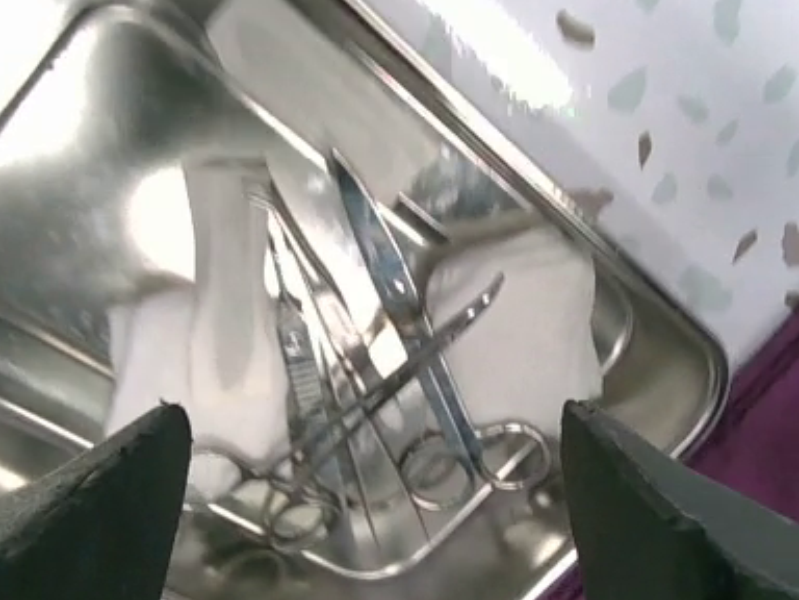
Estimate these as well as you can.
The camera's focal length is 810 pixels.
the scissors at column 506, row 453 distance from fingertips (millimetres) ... 147
